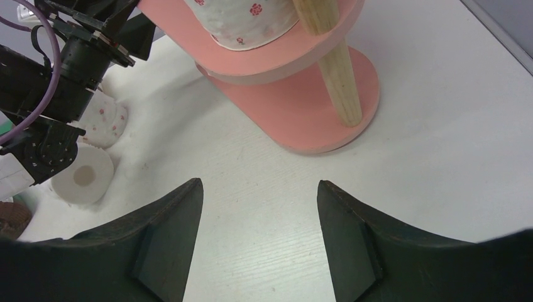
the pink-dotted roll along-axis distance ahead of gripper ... 5.1 inches
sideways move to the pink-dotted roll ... left 0.5 inches
